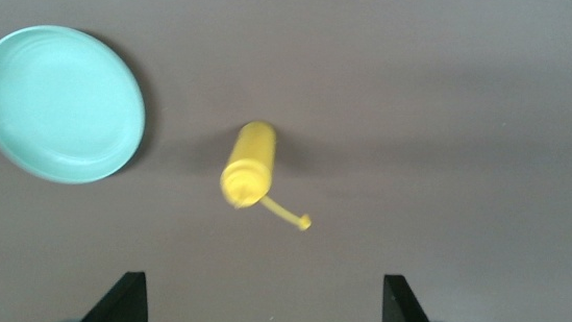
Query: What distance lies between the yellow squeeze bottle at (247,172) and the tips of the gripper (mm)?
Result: 221 mm.
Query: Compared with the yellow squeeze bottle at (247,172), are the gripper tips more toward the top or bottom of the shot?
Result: Bottom.
